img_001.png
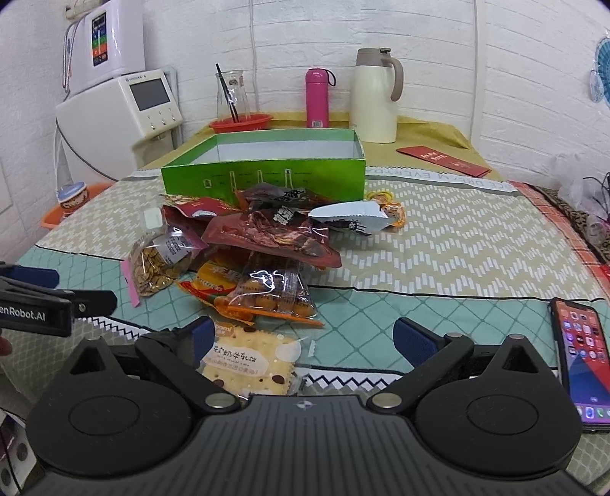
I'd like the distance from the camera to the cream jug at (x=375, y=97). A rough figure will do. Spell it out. six hundred thirty-one millimetres
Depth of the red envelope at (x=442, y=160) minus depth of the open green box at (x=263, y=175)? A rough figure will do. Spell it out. two hundred eighteen millimetres
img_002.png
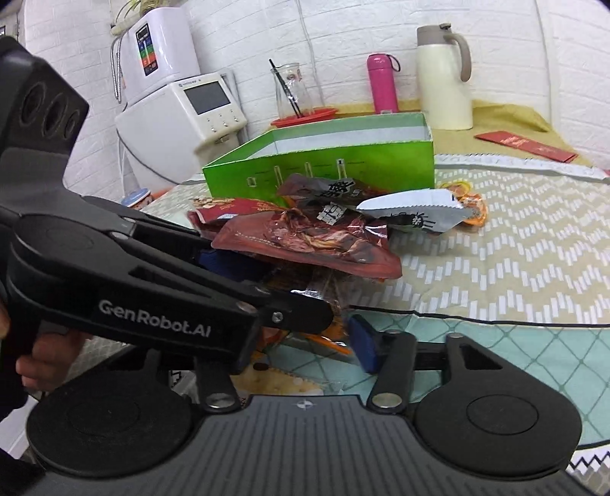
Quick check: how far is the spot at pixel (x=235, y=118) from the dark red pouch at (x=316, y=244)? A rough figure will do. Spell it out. eight hundred twenty-seven millimetres
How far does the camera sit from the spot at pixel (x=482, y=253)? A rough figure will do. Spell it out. one hundred ninety-five millimetres
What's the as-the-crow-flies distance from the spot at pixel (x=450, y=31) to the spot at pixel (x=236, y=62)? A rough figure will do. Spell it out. six hundred sixty-nine millimetres
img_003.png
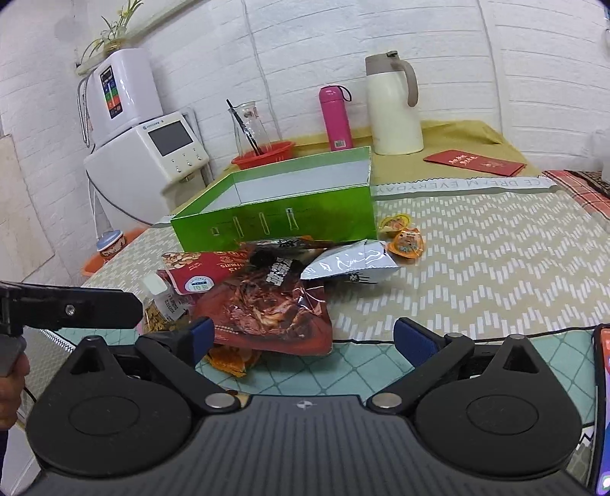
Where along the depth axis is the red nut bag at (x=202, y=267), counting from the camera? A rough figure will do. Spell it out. two hundred sixty-nine millimetres
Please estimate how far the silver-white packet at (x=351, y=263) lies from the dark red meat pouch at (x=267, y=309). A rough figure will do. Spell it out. seventy-six millimetres
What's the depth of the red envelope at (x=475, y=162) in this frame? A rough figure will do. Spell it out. four hundred eighty-two millimetres
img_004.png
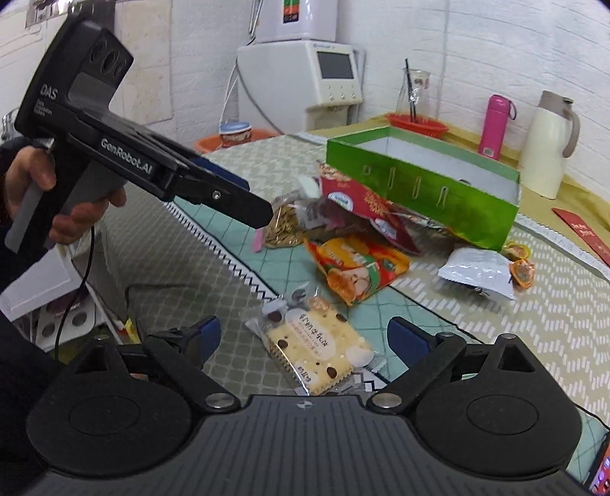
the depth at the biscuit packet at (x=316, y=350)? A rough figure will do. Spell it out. one hundred seventy-four millimetres
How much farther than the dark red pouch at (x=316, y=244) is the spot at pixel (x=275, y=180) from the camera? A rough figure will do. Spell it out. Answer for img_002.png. one hundred fifty-two millimetres
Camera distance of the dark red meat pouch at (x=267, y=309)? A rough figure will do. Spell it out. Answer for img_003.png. two hundred eleven millimetres
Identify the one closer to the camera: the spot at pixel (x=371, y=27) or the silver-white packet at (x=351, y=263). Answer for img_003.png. the silver-white packet at (x=351, y=263)
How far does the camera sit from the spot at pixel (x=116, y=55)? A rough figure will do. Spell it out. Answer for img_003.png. five hundred eighty-eight millimetres
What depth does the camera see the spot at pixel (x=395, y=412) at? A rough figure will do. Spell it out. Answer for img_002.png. forty-nine millimetres
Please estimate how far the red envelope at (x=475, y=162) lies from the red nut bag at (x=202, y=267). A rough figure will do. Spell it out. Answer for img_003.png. five hundred twenty-nine millimetres
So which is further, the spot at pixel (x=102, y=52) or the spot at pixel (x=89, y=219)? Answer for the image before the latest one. the spot at pixel (x=89, y=219)
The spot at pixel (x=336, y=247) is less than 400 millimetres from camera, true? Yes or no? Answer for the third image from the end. yes
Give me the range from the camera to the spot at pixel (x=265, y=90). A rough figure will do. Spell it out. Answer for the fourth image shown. eight hundred ninety-five millimetres
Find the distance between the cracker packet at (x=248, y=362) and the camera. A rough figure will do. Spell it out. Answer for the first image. one hundred seventy-three millimetres
